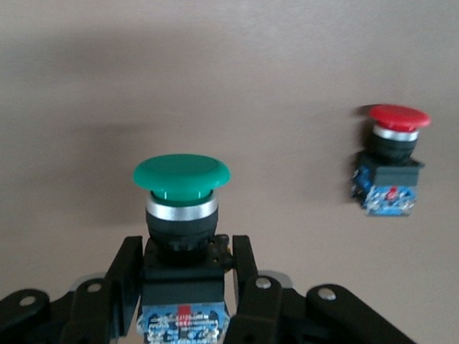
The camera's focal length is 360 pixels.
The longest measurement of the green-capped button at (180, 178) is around 37 mm.
